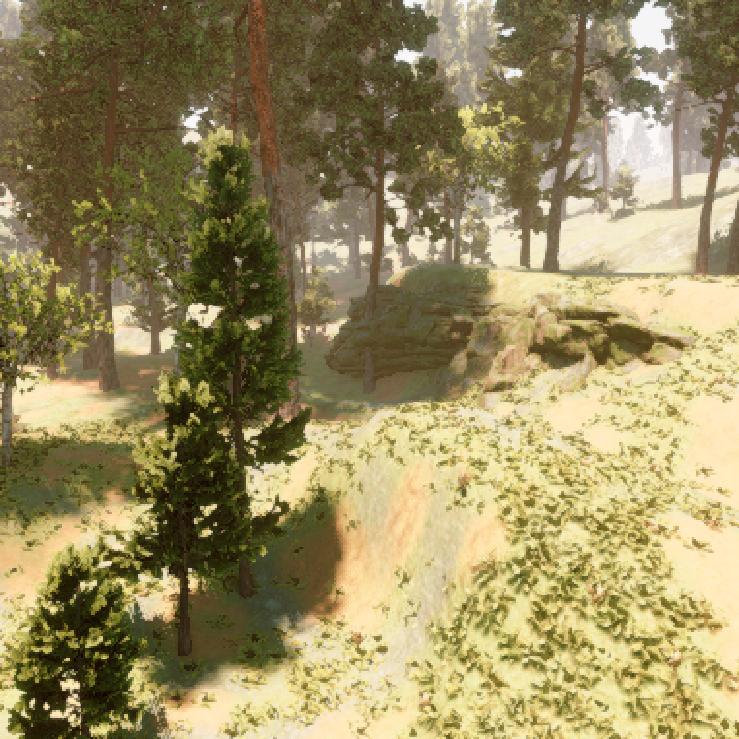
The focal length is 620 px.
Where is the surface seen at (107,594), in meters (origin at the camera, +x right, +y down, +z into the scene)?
(-6.10, 5.08, 14.59)

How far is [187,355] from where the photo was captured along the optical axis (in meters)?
19.9

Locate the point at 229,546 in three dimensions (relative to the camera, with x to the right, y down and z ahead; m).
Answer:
(-4.27, 5.10, 19.08)

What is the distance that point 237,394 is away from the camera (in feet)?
69.5

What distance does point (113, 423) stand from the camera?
119ft

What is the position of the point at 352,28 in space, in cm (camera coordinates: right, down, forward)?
(-107, -2086, 3530)

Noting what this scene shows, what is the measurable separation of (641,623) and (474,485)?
5937 millimetres

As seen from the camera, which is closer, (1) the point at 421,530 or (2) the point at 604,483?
(2) the point at 604,483

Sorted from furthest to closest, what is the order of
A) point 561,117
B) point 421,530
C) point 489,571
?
point 561,117
point 421,530
point 489,571

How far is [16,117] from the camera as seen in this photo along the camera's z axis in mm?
50886

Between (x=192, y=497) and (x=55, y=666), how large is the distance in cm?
615

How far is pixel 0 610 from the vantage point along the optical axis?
68.2ft

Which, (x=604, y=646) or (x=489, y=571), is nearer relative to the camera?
(x=604, y=646)

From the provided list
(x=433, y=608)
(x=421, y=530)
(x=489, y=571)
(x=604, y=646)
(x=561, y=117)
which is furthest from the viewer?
(x=561, y=117)

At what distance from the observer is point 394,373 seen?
45.2m

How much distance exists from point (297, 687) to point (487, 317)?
24651 mm

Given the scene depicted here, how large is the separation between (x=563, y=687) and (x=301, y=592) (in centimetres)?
1013

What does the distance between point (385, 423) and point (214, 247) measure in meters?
10.2

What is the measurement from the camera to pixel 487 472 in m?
21.5

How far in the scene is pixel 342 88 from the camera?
35380 mm

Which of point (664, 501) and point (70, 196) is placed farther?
point (70, 196)

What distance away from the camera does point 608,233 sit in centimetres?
6893

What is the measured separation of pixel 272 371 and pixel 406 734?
429 inches
